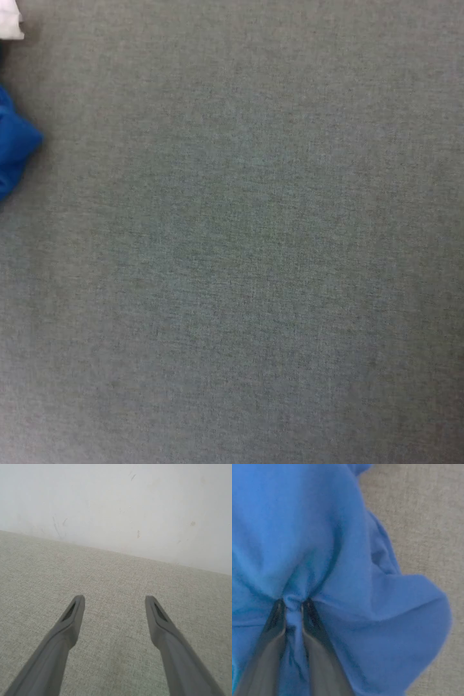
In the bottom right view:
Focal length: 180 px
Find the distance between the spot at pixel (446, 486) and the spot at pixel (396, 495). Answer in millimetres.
They're about 44 mm apart.
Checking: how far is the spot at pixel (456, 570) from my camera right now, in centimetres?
It's about 15.2 cm away.
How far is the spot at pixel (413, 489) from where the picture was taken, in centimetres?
I'd estimate 15.1 cm.
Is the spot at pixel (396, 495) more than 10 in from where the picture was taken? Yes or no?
no
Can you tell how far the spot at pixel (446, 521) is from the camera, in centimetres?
Looks like 15.5 cm.
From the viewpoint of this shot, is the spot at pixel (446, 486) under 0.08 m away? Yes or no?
no
